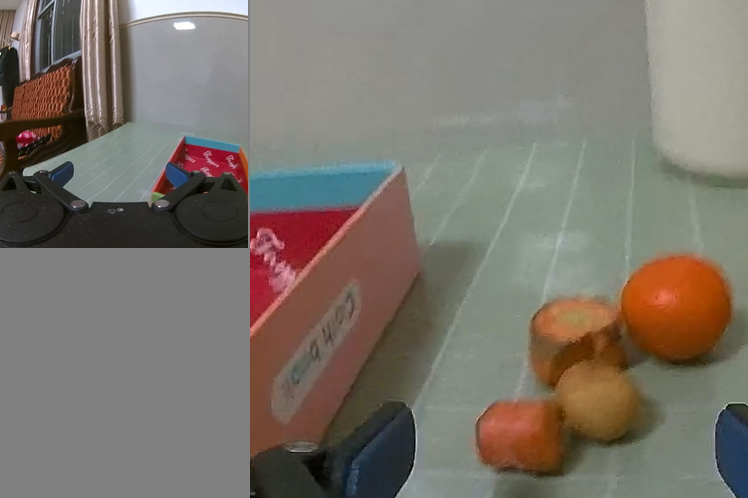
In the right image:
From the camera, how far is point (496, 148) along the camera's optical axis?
540mm

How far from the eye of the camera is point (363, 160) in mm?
586

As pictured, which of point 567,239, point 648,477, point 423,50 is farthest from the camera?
point 423,50

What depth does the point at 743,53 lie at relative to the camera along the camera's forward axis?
361mm

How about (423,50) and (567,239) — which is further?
(423,50)

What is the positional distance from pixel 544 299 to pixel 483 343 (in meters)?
0.042

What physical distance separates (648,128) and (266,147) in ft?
1.228

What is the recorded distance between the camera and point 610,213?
15.18 inches

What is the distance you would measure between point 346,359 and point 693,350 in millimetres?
131

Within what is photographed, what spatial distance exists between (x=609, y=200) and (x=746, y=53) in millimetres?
124

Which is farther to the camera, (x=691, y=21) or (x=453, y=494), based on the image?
(x=691, y=21)

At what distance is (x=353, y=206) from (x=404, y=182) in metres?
0.034

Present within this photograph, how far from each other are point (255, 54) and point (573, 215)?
39.3 centimetres

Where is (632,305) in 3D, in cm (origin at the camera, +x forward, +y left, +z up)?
(23.8, -4.8, -2.1)

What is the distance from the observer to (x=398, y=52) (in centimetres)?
56.9

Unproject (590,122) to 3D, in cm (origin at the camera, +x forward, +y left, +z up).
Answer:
(55.5, -7.7, 10.8)

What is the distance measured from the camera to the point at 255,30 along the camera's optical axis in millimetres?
591

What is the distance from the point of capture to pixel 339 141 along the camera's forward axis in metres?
0.618

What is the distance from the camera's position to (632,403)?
20.2cm

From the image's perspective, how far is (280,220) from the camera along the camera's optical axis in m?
0.349

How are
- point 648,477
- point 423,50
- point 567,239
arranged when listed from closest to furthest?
point 648,477
point 567,239
point 423,50

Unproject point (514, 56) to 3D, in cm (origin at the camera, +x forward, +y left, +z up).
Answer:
(54.7, -1.1, 16.3)
